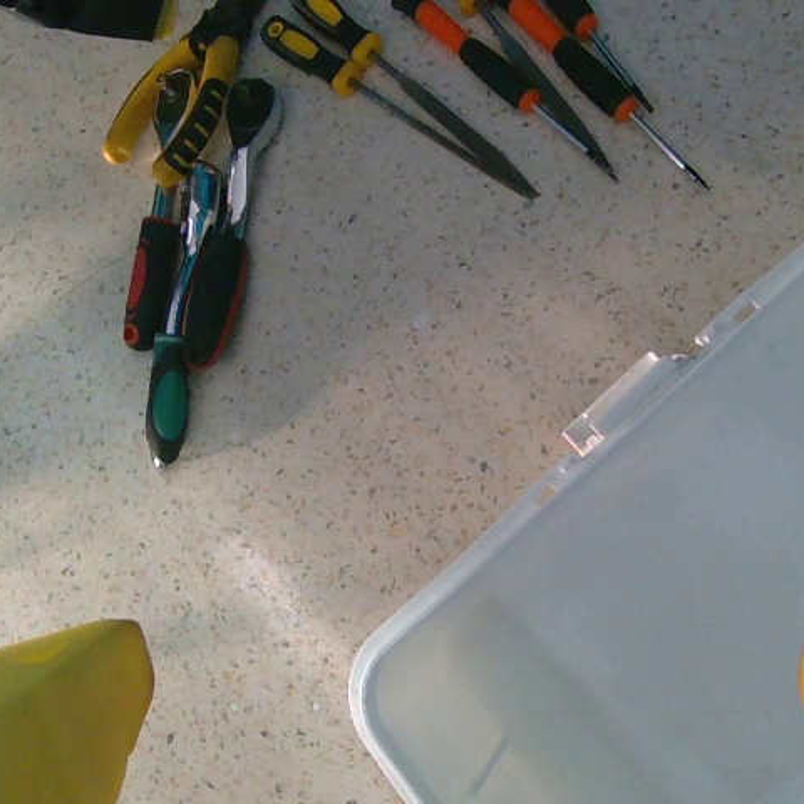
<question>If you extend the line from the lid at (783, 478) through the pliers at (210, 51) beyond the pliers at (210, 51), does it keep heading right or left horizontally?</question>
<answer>left</answer>
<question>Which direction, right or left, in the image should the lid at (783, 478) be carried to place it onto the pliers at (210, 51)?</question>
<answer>left</answer>
